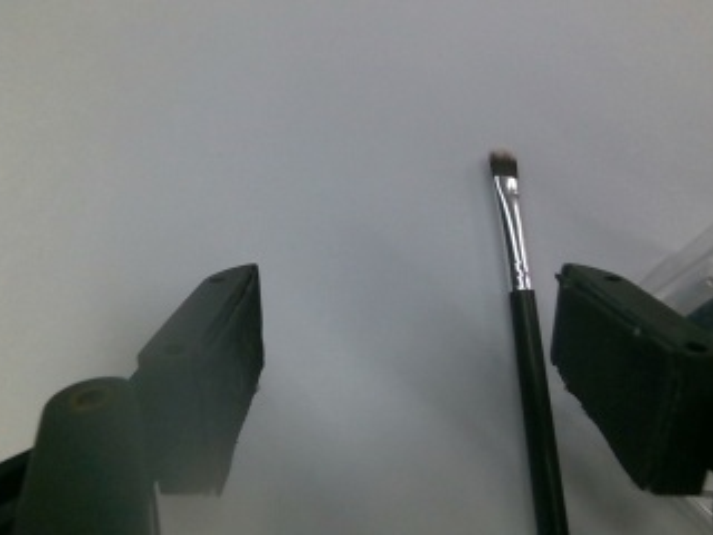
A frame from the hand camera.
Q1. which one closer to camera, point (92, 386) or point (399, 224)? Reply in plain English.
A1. Depth-wise, of point (92, 386) and point (399, 224), the nearer is point (92, 386).

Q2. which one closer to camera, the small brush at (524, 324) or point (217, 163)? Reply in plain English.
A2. Depth-wise, of the small brush at (524, 324) and point (217, 163), the nearer is the small brush at (524, 324).

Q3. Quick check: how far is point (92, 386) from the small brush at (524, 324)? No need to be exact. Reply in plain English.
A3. A string stretched from point (92, 386) to the small brush at (524, 324) would measure 110 millimeters.

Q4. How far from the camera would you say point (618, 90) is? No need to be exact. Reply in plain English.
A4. The camera sees point (618, 90) at a depth of 171 millimeters.

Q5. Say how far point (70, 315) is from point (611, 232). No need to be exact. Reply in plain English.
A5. Point (611, 232) lies at a distance from point (70, 315) of about 173 millimeters.

